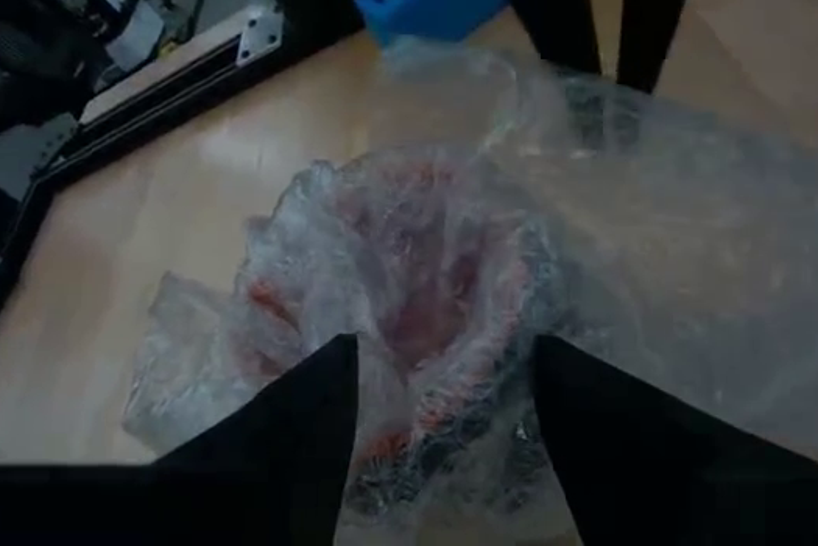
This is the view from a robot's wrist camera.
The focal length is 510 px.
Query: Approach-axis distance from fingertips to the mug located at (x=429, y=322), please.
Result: That'd be 15 millimeters.
